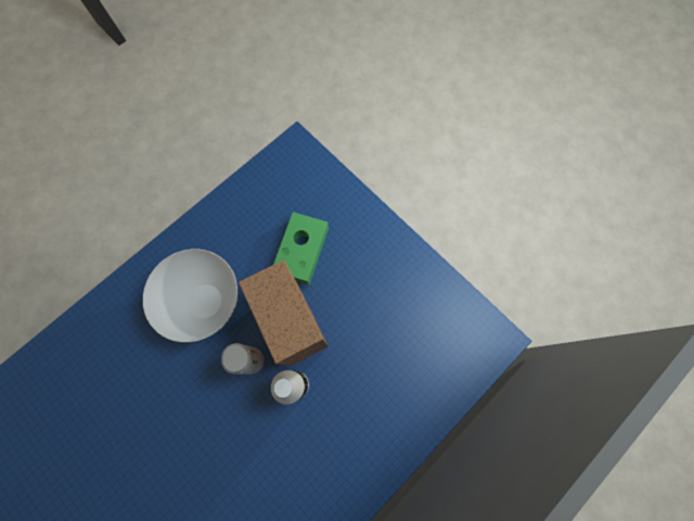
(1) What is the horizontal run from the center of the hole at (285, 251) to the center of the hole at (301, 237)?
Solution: 4.6 cm.
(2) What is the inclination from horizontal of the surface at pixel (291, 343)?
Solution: 0 degrees.
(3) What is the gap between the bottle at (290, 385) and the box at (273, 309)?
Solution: 1.0 cm.
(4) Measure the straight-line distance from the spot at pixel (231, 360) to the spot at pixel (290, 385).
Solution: 11.9 cm.
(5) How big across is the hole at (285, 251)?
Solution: 1.8 cm.
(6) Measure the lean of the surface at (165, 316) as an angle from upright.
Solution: 34 degrees.
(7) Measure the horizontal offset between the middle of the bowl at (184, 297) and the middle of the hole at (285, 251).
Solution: 20.3 cm.
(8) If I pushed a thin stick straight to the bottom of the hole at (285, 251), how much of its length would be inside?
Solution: 0.5 cm.
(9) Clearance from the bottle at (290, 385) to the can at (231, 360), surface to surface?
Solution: 4.8 cm.
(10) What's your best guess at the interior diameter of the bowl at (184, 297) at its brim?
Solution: 18.3 cm.
